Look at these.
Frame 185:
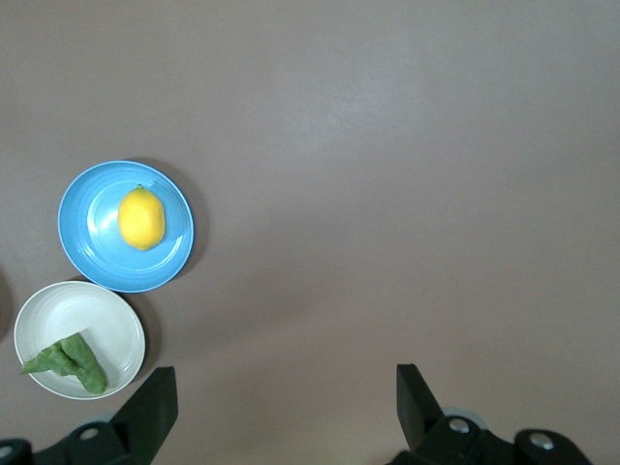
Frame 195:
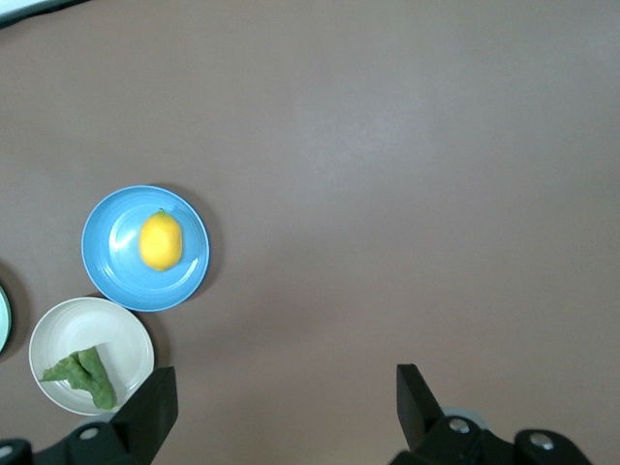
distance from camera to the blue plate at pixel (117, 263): 23.5 inches
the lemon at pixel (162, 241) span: 3.6 inches
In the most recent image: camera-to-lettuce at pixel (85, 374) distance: 23.2 inches
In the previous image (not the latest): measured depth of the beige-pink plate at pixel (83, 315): 23.3 inches
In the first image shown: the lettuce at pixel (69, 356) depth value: 22.8 inches
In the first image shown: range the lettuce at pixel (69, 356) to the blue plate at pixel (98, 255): 6.5 inches
